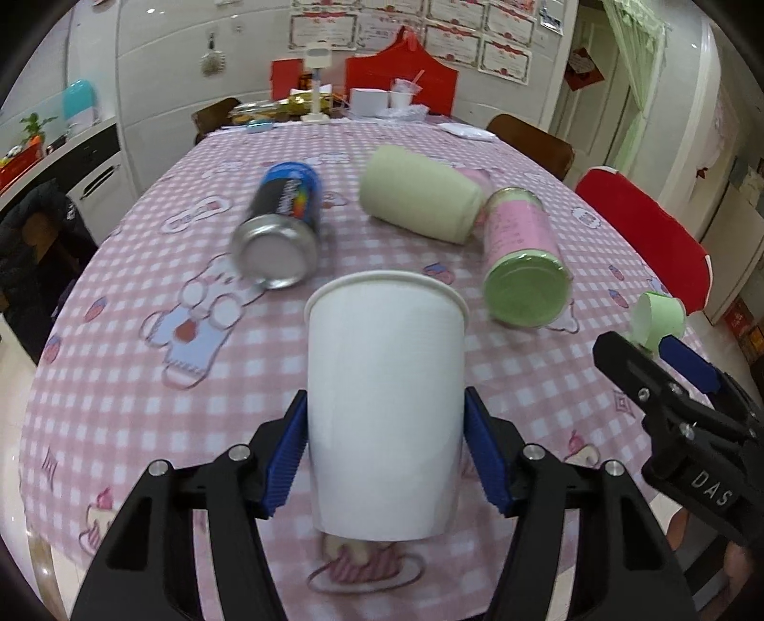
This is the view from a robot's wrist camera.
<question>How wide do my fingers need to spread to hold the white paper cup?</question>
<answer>approx. 2.2 inches</answer>
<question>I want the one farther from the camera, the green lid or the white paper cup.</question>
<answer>the green lid</answer>
